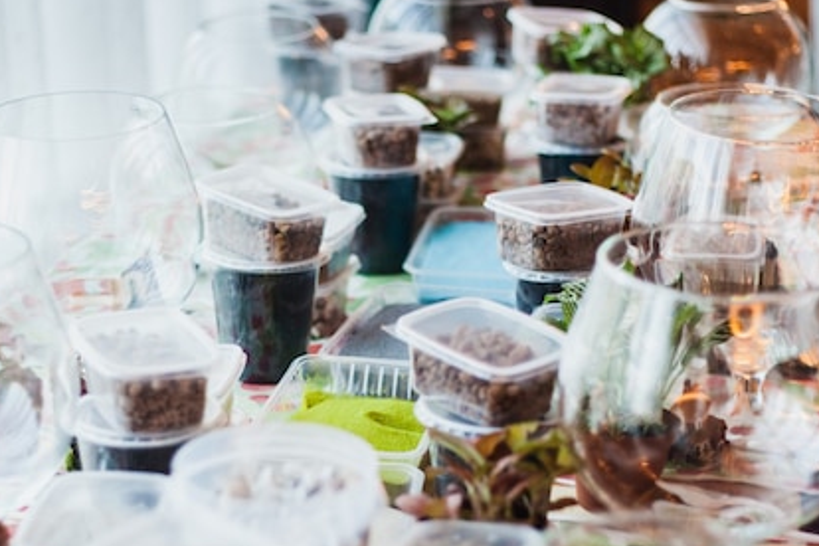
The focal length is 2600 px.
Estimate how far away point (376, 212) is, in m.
2.098
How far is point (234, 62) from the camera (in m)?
2.394
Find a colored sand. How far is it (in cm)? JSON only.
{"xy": [364, 418], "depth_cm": 170.7}
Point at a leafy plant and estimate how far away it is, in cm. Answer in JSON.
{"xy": [495, 475], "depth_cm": 151.9}
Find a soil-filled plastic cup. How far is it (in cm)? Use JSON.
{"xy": [295, 507], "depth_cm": 138.4}
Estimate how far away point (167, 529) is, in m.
1.337
